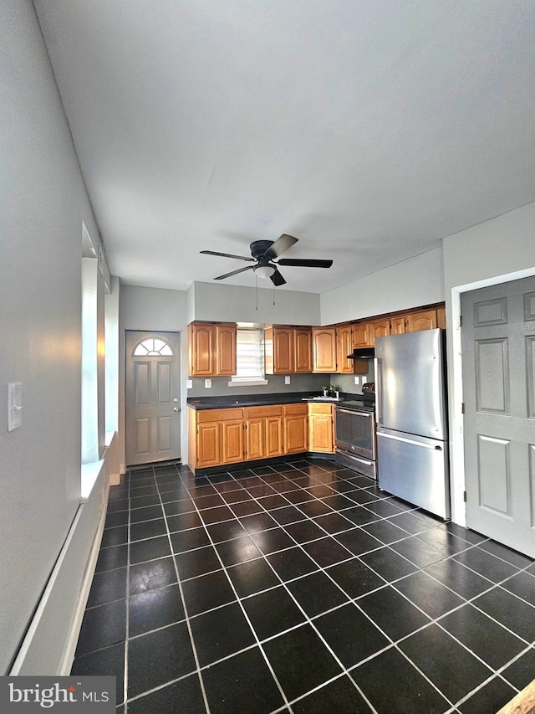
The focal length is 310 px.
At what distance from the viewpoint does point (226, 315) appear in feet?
15.1

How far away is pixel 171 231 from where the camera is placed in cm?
283

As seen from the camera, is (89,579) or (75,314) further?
(89,579)

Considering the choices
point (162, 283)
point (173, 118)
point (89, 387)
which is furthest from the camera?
point (162, 283)

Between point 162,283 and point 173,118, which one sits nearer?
point 173,118

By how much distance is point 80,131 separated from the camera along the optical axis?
1612 mm

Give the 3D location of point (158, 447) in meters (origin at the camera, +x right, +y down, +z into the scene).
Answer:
(-1.67, 1.38, 4.77)

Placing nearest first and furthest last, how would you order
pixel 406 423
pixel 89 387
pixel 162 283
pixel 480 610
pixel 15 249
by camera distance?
pixel 15 249
pixel 480 610
pixel 89 387
pixel 406 423
pixel 162 283

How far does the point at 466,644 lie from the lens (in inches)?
64.1

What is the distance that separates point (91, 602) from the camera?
6.40ft

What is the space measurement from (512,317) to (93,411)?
3.43m

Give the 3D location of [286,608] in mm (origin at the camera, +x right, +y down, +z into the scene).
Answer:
(114, 1521, 1880)

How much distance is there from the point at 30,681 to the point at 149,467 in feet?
13.0

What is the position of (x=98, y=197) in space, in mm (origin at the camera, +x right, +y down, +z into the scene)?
(-1233, -1157, 2266)

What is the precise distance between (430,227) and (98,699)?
3573 mm

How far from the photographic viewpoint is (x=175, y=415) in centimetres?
489

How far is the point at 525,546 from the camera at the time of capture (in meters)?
2.40

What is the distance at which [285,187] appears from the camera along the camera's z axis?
2.15 meters

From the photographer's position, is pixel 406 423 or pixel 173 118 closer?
pixel 173 118

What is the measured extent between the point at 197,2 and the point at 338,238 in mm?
2212

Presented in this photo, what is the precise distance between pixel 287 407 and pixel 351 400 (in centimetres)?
111

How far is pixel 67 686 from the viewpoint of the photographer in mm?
1064

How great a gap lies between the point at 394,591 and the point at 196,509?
199cm
